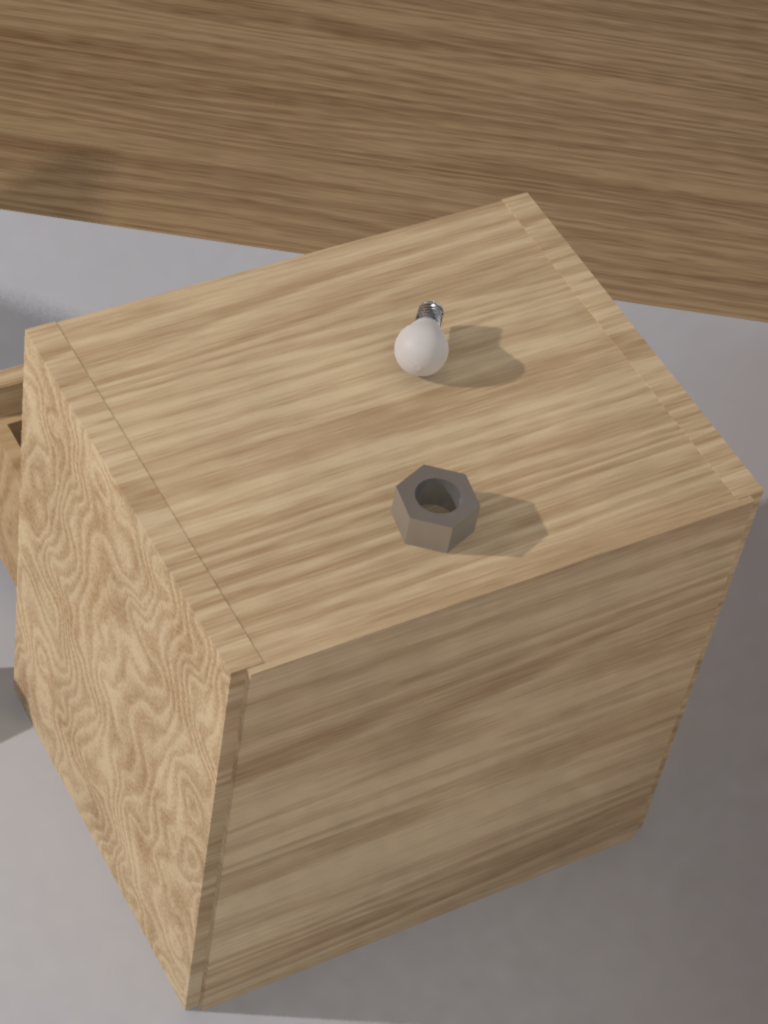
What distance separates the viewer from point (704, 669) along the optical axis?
140.4cm

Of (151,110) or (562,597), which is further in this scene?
(151,110)

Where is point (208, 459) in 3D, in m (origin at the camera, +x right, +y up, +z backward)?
(-0.076, 0.023, -1.099)

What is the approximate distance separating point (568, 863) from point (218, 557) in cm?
33.6

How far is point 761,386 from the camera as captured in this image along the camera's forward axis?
5.116 feet

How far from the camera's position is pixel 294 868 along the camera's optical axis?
3.818 feet

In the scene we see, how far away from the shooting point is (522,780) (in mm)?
1212

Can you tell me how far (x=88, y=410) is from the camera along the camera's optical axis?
1108mm

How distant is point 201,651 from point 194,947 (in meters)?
0.196

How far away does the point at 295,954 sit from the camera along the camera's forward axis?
1228 mm

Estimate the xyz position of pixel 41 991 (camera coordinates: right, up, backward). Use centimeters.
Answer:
(-16.5, -23.1, -121.9)

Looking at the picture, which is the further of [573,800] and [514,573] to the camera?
[573,800]

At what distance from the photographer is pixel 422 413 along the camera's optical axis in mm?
1134

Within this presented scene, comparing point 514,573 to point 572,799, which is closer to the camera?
point 514,573

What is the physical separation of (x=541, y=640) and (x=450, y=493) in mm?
83

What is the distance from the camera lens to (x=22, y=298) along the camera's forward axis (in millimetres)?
1527
